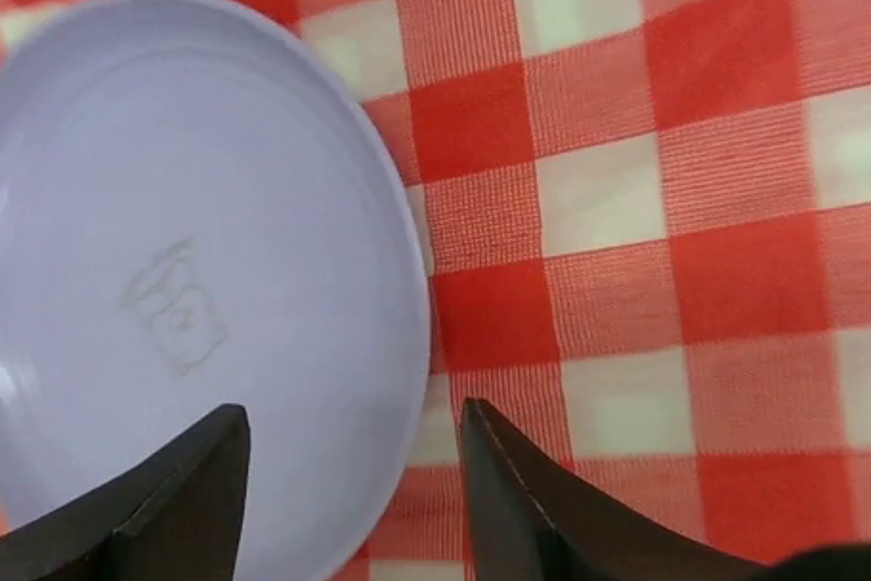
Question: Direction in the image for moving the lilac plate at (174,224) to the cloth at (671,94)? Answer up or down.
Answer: up

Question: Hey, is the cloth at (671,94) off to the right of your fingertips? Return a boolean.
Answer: True

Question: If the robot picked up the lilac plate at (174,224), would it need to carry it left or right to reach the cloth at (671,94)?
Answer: right

